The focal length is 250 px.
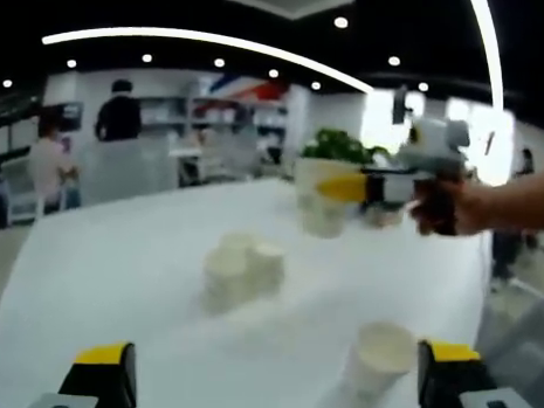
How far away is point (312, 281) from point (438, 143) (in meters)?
0.351

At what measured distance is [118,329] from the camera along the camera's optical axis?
294mm

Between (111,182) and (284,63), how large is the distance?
618.3 centimetres

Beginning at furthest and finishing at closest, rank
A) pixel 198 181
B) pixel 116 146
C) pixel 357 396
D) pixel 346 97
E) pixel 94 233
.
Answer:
pixel 346 97 → pixel 198 181 → pixel 116 146 → pixel 94 233 → pixel 357 396

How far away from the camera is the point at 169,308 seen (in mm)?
361

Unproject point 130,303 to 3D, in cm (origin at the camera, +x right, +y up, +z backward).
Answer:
(-24.7, -16.4, -35.6)

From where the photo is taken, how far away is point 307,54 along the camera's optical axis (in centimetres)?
459.3

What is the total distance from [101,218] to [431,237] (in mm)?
1184

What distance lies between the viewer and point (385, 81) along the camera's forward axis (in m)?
5.079

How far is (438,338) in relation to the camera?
307mm

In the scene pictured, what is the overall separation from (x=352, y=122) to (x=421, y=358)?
6.574m

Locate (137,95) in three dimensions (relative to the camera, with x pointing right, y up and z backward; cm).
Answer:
(-266.0, 229.0, -416.5)

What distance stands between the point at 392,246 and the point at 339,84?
6.512 metres

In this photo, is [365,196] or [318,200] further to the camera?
[318,200]

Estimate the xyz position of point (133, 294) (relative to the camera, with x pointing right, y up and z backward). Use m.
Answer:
(-0.253, -0.156, -0.382)

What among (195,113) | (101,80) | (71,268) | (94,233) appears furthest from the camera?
(195,113)

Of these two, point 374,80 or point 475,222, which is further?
point 374,80

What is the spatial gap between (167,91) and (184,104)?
47.6 cm

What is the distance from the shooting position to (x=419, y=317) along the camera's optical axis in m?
0.366

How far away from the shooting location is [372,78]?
5.021 metres

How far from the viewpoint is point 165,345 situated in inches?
11.13

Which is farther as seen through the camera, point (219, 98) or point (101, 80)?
point (219, 98)

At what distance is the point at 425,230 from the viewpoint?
0.286 meters
